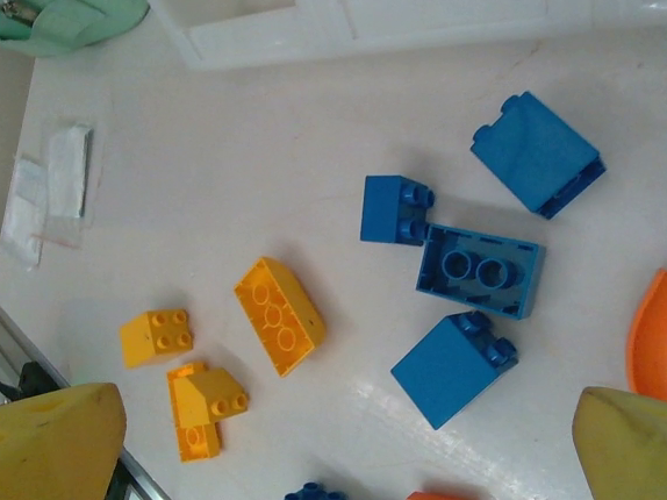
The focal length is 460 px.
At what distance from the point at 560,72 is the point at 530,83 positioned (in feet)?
0.04

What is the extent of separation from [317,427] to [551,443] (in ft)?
0.42

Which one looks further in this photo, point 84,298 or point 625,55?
point 84,298

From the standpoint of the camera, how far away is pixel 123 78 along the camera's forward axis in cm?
41.2

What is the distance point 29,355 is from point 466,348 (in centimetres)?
49.6

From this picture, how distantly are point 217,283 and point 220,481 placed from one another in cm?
13.6

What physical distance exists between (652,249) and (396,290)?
115 millimetres

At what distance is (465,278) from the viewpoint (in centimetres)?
19.9

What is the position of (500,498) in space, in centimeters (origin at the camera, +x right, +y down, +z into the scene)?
(7.6, 11.3, 20.6)

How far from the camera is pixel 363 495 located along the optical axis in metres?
0.25

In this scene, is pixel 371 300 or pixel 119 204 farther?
pixel 119 204

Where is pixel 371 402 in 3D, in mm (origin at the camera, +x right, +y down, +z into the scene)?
(21, 83, 247)

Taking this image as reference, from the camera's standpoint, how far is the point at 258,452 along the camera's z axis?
0.963 ft

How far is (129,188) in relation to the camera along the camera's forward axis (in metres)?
0.40

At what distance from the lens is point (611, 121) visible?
0.19 m

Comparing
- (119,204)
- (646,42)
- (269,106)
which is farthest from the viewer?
(119,204)

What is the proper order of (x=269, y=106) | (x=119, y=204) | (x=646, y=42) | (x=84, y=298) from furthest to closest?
(x=84, y=298), (x=119, y=204), (x=269, y=106), (x=646, y=42)

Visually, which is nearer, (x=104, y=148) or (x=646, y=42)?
(x=646, y=42)

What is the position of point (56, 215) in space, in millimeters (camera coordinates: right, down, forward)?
(-280, -35, 463)

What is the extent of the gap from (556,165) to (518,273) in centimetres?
4.8

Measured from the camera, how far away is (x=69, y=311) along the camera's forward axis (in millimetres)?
448

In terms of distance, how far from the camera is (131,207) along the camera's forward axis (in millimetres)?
393

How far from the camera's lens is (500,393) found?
208mm
